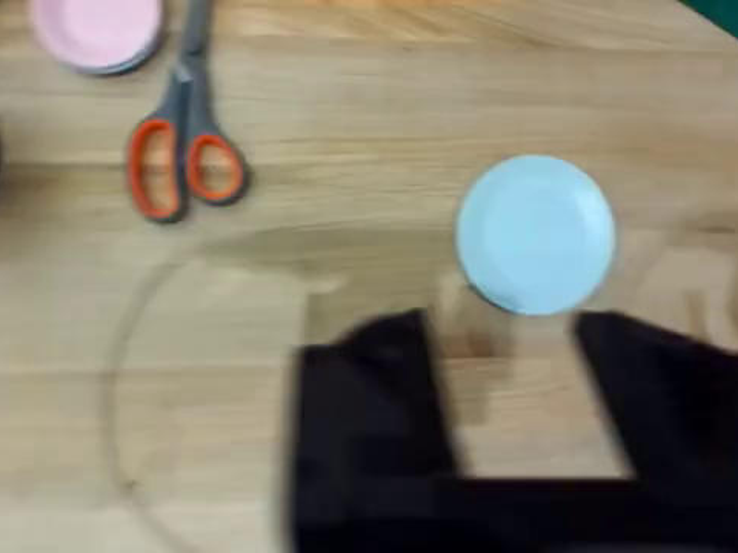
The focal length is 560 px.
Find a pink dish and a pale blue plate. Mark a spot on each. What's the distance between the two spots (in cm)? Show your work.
Pink dish: at (99, 29), depth: about 37.2 cm
Pale blue plate: at (535, 235), depth: about 40.3 cm
Gap in the image plane: about 32.8 cm
Depth gap = 40.3 - 37.2 = 3.1 cm
Total distance = sqrt(gap in the image plane^2 + depth gap^2) = sqrt(32.8^2 + 3.1^2) = 32.9 cm
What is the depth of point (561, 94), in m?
0.41
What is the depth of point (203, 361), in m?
0.38
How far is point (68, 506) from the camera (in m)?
0.37
